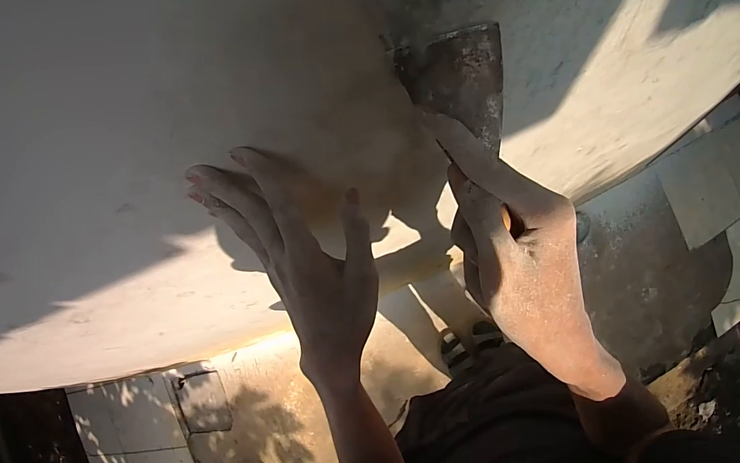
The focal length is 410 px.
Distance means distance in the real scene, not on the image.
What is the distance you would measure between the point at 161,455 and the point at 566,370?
2.167m

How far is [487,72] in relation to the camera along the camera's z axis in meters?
0.187

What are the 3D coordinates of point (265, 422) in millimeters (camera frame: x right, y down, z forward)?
(-453, 845, 1635)

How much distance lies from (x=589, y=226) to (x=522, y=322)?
1417 millimetres

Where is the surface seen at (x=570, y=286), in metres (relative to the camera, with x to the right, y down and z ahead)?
(0.103, 0.030, 0.195)

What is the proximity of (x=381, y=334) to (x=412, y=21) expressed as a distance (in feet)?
4.871

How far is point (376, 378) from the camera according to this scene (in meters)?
1.553

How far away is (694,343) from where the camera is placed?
1.224 meters

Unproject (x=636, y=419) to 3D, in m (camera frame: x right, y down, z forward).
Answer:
(0.240, 0.176, 0.289)

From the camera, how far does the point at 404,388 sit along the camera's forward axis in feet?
4.975

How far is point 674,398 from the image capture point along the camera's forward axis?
1.578 meters

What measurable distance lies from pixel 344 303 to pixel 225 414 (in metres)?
1.754

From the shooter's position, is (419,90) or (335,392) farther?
(335,392)

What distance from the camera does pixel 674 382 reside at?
159.3 cm

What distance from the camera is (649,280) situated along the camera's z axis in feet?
4.435

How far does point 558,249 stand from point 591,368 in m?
0.089

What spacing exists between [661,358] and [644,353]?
3.13 inches

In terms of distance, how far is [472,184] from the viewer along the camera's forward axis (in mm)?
203

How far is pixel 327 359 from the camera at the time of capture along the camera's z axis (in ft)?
0.921
